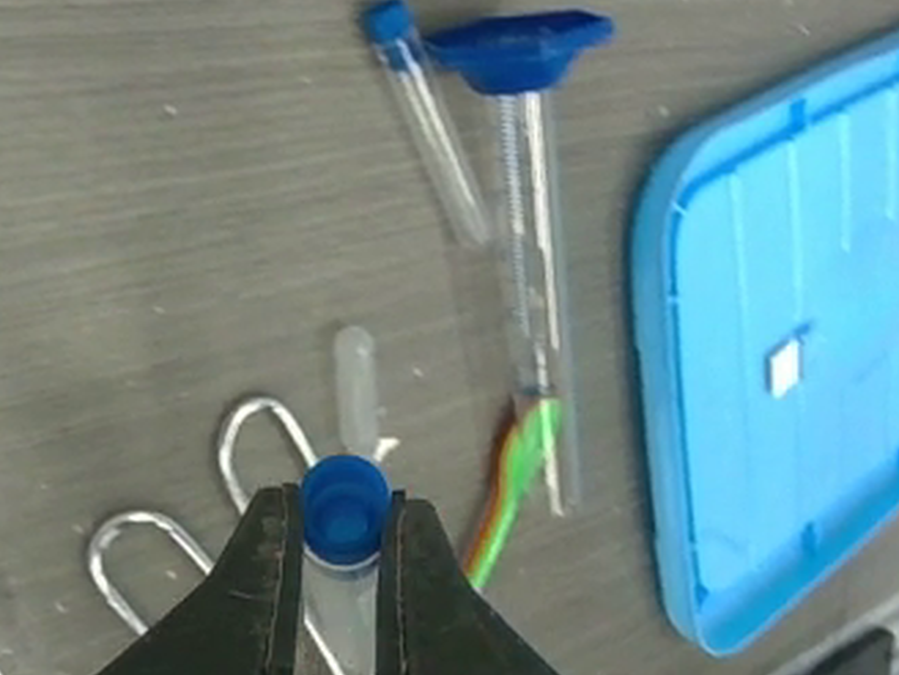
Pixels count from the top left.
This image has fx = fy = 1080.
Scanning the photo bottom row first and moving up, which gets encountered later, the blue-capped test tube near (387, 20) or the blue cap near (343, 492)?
the blue-capped test tube
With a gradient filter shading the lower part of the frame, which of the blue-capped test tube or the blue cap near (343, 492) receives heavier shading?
the blue cap
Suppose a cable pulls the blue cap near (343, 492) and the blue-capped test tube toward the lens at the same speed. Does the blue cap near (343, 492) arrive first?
yes
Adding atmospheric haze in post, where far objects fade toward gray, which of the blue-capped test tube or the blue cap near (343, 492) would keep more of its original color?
the blue cap
